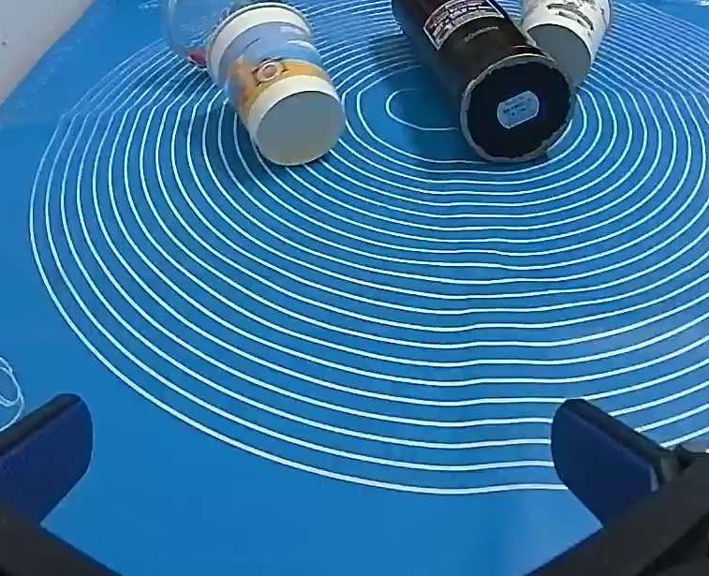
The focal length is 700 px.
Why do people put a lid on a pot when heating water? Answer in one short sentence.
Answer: A lid traps heat so the water boils faster.
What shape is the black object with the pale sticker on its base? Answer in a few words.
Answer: A cylinder
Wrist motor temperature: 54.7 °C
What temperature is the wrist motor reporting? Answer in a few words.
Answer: 54.7 °C
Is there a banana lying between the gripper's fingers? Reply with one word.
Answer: No
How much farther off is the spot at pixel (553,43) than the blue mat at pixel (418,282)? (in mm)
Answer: Roughly 105 millimeters.
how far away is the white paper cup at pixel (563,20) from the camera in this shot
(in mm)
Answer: Roughly 417 millimeters.
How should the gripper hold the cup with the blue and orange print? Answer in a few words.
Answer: Gently, without crushing its sides
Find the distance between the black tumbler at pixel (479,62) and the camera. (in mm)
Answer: Roughly 354 millimeters.
